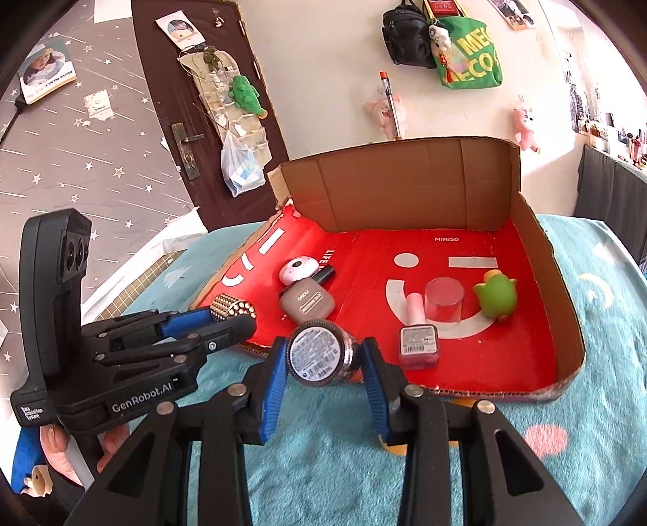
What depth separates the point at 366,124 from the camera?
3.764 feet

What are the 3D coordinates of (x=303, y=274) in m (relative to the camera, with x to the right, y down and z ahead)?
(-0.026, -0.008, 0.313)

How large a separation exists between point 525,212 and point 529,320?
0.12 m

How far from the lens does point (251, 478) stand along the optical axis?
0.15 m

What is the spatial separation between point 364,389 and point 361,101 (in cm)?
138.0

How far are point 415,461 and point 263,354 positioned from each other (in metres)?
0.18

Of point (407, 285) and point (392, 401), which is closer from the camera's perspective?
point (392, 401)

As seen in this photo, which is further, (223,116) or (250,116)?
(250,116)

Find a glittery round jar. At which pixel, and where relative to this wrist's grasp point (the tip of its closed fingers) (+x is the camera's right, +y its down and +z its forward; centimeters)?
(319, 353), offset (-0.3, -0.6, -2.8)

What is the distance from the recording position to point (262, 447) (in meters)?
0.17

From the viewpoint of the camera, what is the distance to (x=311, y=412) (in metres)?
0.19

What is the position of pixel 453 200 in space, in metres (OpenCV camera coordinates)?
(0.181, -0.112, 0.301)

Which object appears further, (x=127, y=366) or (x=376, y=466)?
(x=376, y=466)

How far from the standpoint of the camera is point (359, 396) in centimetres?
19.1

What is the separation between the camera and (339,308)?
275 millimetres

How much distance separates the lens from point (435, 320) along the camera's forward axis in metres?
0.21

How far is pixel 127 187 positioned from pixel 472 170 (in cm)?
88.7

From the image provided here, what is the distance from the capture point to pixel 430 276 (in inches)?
10.89

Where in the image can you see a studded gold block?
(232, 307)
